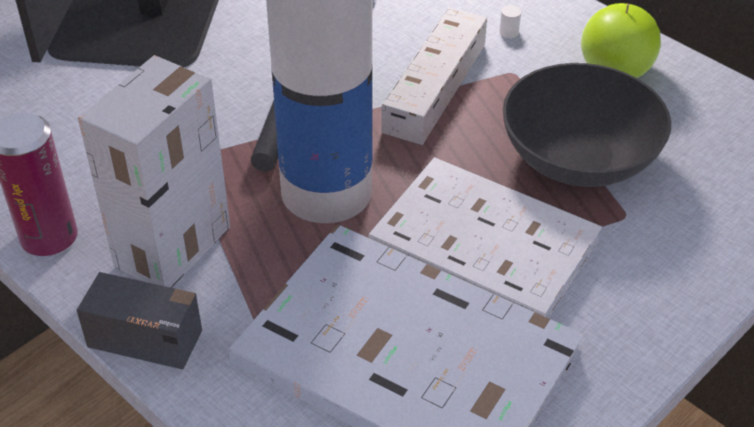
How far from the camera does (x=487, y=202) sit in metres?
1.058

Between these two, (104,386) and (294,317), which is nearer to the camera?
(294,317)

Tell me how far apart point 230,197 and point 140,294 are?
0.181 meters

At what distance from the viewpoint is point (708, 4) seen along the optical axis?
52.24 inches

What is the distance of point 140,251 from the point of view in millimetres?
978

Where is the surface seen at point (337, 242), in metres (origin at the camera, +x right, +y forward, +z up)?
(-0.036, 1.019, -0.026)

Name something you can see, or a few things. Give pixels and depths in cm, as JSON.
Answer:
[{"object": "box", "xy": [433, 76], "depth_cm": 115.5}]

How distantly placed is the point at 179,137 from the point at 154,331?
0.521 feet

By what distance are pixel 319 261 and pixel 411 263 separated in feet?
0.267

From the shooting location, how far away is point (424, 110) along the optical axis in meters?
1.117

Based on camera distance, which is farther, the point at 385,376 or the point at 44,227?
the point at 44,227

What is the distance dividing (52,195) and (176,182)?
0.122m

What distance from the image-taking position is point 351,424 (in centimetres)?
90.4

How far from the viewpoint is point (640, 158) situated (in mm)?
1100

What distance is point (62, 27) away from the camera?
126.0 cm

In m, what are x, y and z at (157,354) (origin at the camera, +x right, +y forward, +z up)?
(-0.182, 0.937, -0.117)

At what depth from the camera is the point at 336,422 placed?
90.9 centimetres

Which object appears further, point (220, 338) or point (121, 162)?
point (220, 338)
